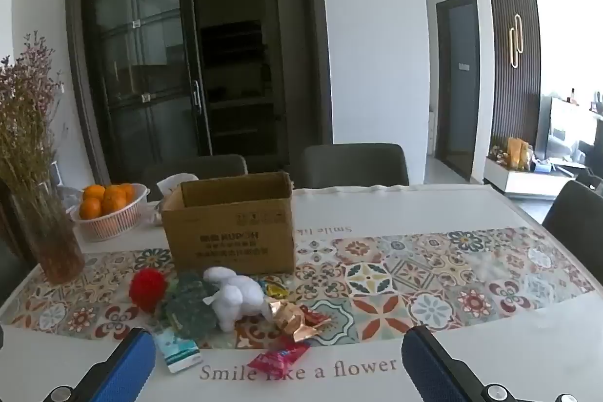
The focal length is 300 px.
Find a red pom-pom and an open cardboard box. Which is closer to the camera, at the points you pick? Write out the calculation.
Red pom-pom: pixel (148, 289), depth ≈ 46.5 cm
Open cardboard box: pixel (231, 231), depth ≈ 51.2 cm
Comparison: 46.5 < 51.2
Answer: red pom-pom
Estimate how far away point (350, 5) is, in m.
1.20
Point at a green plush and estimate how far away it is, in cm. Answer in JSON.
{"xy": [190, 311], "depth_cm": 43.8}
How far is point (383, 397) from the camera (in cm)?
33.2
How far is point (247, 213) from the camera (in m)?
0.49
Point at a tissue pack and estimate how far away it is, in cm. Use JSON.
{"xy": [177, 352], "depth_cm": 38.9}
